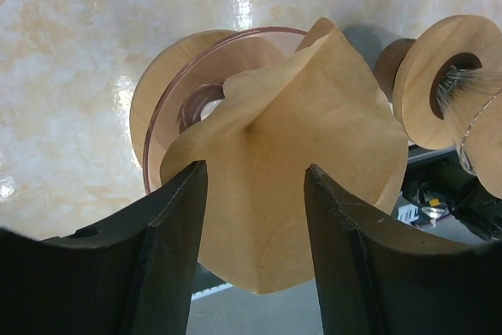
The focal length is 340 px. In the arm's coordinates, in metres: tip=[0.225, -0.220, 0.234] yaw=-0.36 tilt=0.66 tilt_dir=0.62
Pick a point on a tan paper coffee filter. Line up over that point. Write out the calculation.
Tan paper coffee filter: pixel (345, 111)
Going straight down, the gripper lands at: (206, 122)
Error right in the image ≈ 0.046 m
Error up in the image ≈ 0.024 m
Image right, in the arm's axes = (cos(yaw), sin(yaw)) = (cos(-0.36), sin(-0.36)) = (0.936, -0.352)
Image up, in the arm's axes = (-sin(yaw), cos(yaw)) = (0.352, 0.936)
Move = error right * image right + error up * image up = 0.046 * (0.936, -0.352) + 0.024 * (0.352, 0.936) = (0.052, 0.006) m
New position = tip + move = (0.225, -0.220) + (0.052, 0.006) = (0.277, -0.214) m
Length of the move = sqrt(0.052^2 + 0.006^2) = 0.052 m
Lined up to begin with (within 0.02 m)? 0.052 >= 0.02, so no
